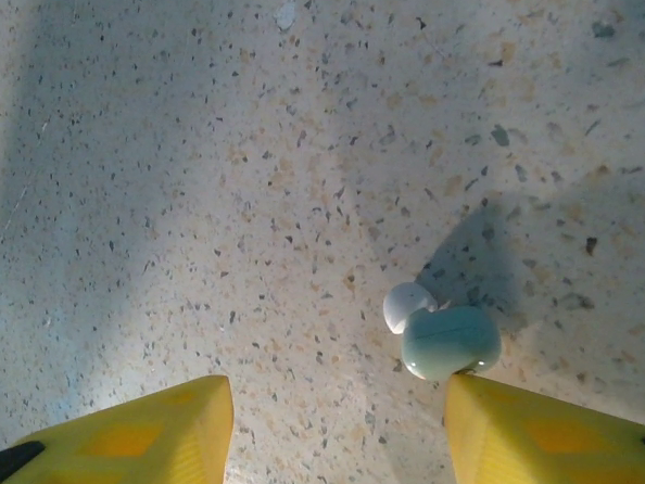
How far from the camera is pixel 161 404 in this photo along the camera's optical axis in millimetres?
77

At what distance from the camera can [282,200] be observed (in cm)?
12.7

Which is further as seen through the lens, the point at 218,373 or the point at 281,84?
the point at 218,373

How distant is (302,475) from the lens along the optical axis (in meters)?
0.128

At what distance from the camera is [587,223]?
0.276ft

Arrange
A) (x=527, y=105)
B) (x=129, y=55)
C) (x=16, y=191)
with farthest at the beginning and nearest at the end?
(x=16, y=191)
(x=129, y=55)
(x=527, y=105)

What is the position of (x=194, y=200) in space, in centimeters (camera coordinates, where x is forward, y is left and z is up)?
(14.9, 4.4, 1.5)

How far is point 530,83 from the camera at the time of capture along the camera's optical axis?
0.089m

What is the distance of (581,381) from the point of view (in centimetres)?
8.6

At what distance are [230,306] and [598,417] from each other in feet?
0.346

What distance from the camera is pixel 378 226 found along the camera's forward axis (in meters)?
0.110

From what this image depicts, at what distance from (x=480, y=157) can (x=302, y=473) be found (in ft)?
0.340

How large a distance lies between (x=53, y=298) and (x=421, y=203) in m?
0.192

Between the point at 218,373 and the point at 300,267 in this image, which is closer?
the point at 300,267

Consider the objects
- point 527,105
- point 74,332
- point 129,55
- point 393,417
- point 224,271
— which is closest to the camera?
point 527,105

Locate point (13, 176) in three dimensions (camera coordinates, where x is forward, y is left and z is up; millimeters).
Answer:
(228, 165, 35)

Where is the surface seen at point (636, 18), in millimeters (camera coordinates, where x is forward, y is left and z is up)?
(78, -59, 42)

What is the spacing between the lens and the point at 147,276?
0.546ft

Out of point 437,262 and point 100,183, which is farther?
point 100,183

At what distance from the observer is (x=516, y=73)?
0.296 ft

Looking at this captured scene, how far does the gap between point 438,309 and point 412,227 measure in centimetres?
2.1

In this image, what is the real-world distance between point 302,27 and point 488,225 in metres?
0.076
